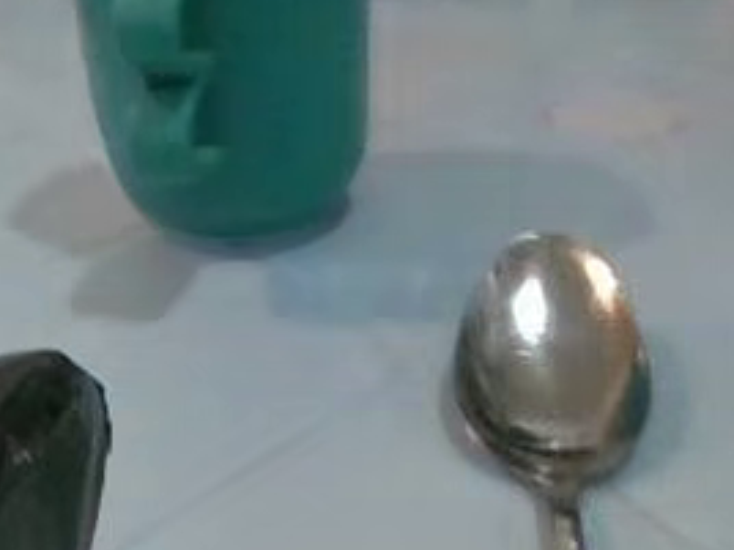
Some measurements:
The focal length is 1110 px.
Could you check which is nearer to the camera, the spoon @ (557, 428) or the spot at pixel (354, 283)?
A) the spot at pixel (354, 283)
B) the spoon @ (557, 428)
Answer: B
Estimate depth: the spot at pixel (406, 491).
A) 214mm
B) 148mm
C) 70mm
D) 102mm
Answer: A
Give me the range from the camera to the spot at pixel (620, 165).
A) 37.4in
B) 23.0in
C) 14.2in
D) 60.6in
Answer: C
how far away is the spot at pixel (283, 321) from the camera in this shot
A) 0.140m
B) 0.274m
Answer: B
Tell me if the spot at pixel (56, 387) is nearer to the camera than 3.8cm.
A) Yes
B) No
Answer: B
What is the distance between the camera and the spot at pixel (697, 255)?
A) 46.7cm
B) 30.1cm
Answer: B
